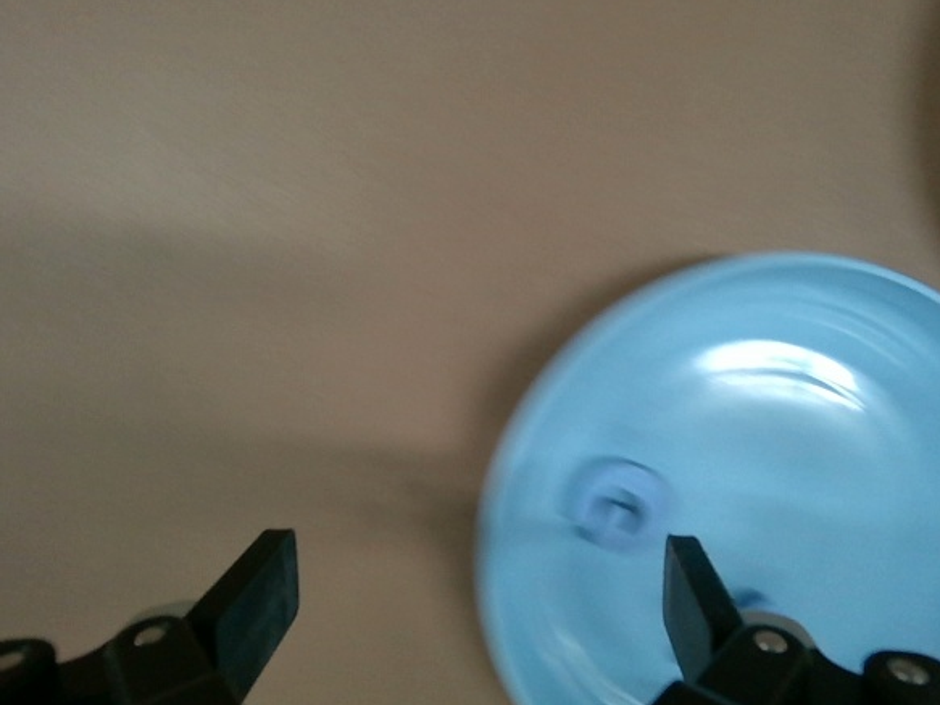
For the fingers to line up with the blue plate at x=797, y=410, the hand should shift 108 mm to the right.
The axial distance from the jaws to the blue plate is 60 mm.
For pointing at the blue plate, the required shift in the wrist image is up.
